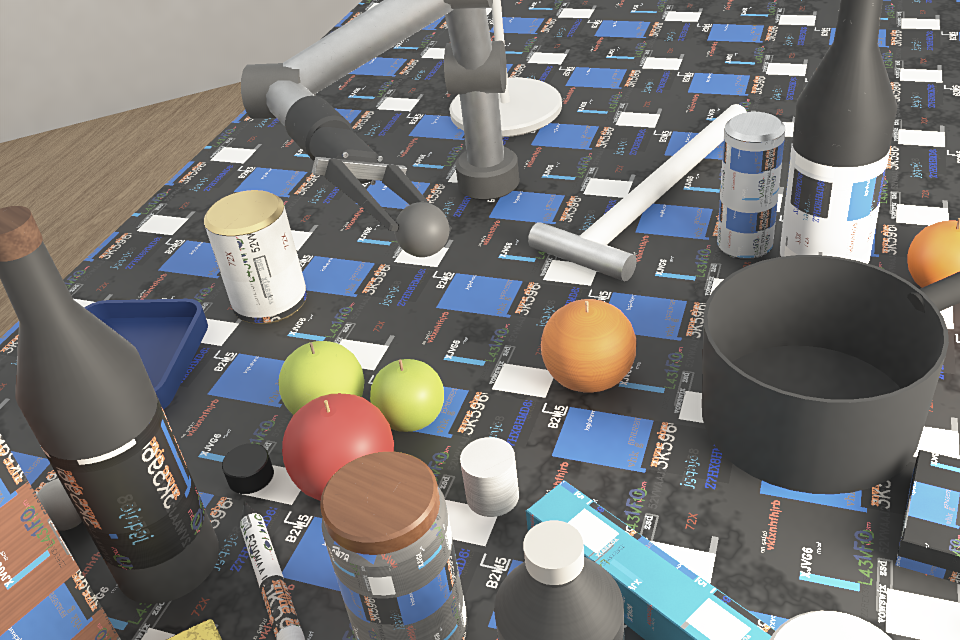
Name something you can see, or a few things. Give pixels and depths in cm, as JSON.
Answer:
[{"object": "jar", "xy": [393, 550], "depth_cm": 54.3}]

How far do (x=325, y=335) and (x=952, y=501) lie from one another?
54.1cm

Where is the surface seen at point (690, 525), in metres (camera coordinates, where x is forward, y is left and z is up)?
(0.696, -0.151, -0.148)

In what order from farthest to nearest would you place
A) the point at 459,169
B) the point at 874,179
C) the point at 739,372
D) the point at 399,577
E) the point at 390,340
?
1. the point at 459,169
2. the point at 390,340
3. the point at 874,179
4. the point at 739,372
5. the point at 399,577

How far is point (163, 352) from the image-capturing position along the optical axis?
2.983 ft

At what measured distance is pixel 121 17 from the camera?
2.923m

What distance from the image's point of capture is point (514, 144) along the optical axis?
1.158 metres

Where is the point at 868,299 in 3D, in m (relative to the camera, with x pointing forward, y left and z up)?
(0.770, -0.309, 0.016)

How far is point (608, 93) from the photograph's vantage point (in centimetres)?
123.7

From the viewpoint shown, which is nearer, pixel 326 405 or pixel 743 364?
pixel 326 405

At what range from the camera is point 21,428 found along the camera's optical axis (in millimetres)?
851

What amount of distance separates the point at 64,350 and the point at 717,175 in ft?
2.380

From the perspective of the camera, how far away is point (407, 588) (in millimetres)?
561

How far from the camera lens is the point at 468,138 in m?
1.040

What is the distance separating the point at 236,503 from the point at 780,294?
1.537 ft

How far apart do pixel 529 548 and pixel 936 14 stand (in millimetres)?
1159

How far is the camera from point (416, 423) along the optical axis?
0.773 meters

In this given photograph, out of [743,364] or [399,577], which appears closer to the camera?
[399,577]
